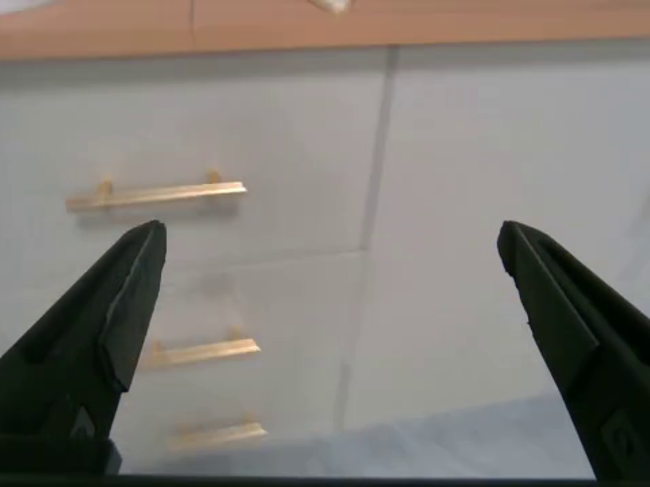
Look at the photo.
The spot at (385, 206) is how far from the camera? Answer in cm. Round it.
55 centimeters.
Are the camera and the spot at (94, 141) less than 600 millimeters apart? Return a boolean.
True
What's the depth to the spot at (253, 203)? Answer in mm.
494 millimeters.
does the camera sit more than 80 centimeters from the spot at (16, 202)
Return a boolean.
False
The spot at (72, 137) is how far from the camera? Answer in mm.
387 millimeters.
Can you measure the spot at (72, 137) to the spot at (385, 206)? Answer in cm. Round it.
35 centimeters.
